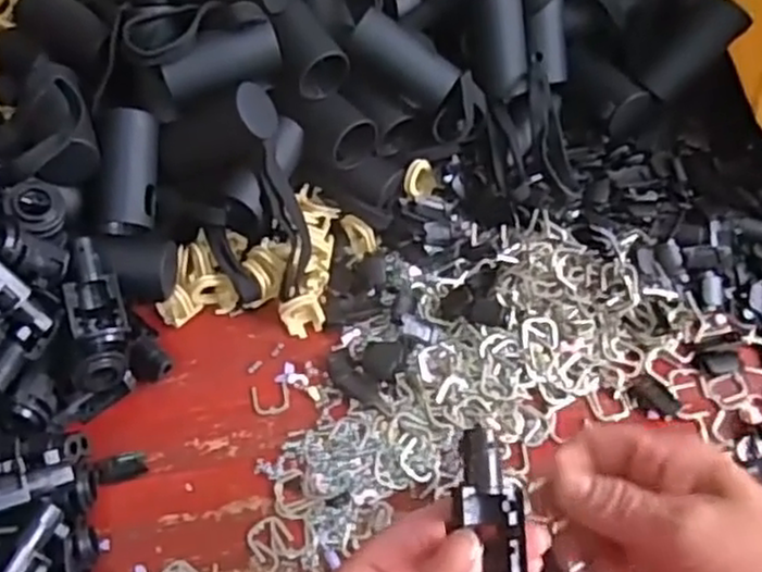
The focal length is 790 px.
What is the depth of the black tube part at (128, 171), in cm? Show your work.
Opposite edges: (130, 108), (126, 234)
True size ~ 6.7 cm
Apparent size = sqrt((130 - 126)**2 + (234 - 108)**2) = 126 px
Distance = focal length * true size / apparent size = 790 * 6.7 / 126 = 42.0 cm
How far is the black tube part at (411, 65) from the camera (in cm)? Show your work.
Opposite edges: (355, 26), (447, 96)
True size ~ 6.3 cm
Apparent size = sqrt((447 - 355)**2 + (96 - 26)**2) = 116 px
Distance = focal length * true size / apparent size = 790 * 6.3 / 116 = 42.9 cm
